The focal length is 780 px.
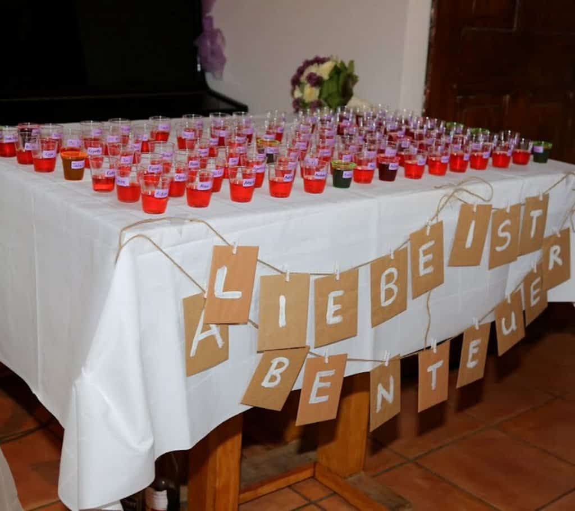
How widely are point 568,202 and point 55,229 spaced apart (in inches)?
60.2

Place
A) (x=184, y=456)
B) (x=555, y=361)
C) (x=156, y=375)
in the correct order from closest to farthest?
(x=156, y=375), (x=184, y=456), (x=555, y=361)

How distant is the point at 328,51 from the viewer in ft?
12.0

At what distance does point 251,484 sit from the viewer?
2207 millimetres

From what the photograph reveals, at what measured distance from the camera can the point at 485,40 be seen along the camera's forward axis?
3600 mm

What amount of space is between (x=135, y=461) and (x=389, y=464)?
1.21 metres

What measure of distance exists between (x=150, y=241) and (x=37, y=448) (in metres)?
1.30

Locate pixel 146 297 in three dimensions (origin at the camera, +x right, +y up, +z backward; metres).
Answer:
(-0.26, -0.08, -1.43)

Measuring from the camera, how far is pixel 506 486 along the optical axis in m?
2.35

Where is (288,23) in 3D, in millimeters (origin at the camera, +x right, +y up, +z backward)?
(4, 1147, -3867)

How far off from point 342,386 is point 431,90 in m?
1.78

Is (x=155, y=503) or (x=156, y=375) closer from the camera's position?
(x=156, y=375)

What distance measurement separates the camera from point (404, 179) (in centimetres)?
203

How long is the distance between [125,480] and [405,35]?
2452 mm

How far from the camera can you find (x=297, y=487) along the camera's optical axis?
7.51ft

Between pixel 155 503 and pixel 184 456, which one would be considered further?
pixel 184 456

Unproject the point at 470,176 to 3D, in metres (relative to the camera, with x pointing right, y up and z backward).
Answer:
(0.50, 0.21, -2.11)

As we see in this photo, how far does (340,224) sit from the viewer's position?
5.66 ft

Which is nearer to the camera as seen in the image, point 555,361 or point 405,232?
point 405,232

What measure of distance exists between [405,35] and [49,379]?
2283 millimetres

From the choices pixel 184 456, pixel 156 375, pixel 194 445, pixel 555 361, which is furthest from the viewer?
pixel 555 361

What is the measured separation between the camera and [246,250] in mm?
1530

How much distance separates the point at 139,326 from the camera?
1419 mm
